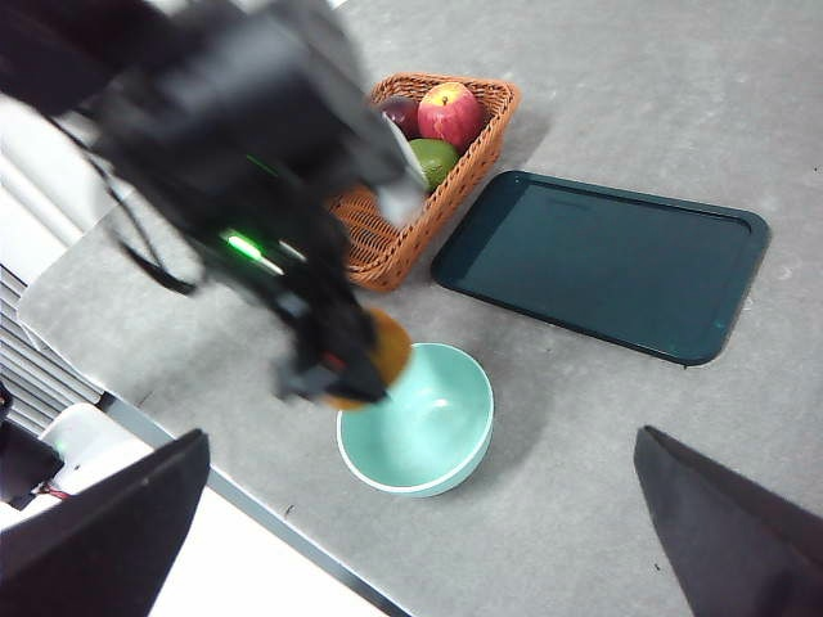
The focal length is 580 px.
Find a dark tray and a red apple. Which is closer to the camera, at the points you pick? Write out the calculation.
Dark tray: pixel (644, 273), depth ≈ 50.0 cm
Red apple: pixel (450, 112), depth ≈ 60.5 cm
Compare the depths: 50.0 < 60.5
Answer: dark tray
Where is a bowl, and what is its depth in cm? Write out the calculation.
Position in the image: (413, 444)
Opposite edges: (363, 480), (483, 372)
Apparent size = √((483 − 363)² + (480 − 372)²) = 161 px
True size ≈ 11.7 cm
Depth = focal length × true size ÷ apparent size = 580 × 11.7 ÷ 161 = 42.1 cm
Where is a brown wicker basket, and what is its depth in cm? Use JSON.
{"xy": [381, 260], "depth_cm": 51.9}
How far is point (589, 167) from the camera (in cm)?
60.2
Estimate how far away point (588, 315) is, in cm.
49.0
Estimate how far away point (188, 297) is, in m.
0.660
